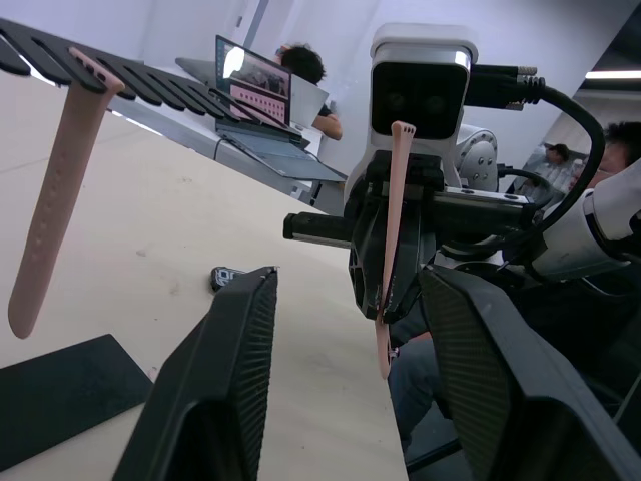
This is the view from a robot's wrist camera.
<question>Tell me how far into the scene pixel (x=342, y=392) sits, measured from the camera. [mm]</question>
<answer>309 millimeters</answer>
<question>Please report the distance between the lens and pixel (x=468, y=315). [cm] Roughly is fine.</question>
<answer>7 centimeters</answer>
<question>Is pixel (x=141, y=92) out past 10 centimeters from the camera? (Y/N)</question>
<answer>Y</answer>
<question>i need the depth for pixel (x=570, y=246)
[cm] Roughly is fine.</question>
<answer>31 centimeters</answer>
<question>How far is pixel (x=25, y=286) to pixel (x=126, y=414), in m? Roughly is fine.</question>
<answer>0.11 meters</answer>
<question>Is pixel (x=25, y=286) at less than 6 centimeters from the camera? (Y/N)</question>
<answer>N</answer>
